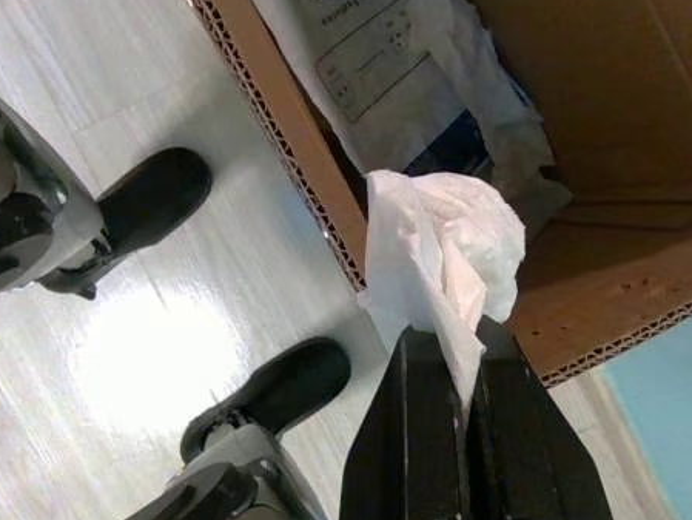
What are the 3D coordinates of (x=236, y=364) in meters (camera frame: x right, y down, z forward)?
(-0.108, 0.105, 0.646)

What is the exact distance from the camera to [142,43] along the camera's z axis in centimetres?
61.9

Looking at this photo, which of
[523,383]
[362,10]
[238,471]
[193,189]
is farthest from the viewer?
[193,189]

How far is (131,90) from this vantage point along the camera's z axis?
624mm

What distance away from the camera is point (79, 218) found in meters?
0.354

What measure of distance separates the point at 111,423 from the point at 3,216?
0.413m

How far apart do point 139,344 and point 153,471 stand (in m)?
0.126

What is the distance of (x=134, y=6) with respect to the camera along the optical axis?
61.6cm

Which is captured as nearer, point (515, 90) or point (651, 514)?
point (515, 90)

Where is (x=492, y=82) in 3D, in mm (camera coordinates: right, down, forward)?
(120, -145, 505)

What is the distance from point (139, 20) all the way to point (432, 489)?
63.9 centimetres

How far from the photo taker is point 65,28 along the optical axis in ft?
2.032

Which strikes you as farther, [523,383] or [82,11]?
[82,11]

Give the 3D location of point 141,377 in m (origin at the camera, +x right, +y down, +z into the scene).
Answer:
(-0.201, 0.115, 0.645)

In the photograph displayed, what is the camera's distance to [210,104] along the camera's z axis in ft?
2.043

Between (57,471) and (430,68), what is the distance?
52.2cm

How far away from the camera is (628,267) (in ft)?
1.030

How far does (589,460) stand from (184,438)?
0.593m

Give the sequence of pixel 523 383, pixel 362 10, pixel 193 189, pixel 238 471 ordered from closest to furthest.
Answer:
1. pixel 523 383
2. pixel 238 471
3. pixel 362 10
4. pixel 193 189

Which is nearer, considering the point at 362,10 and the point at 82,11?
the point at 362,10

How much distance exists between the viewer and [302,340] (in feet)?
2.112

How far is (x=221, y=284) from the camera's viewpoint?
2.104 feet

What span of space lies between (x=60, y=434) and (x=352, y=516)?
65.2cm
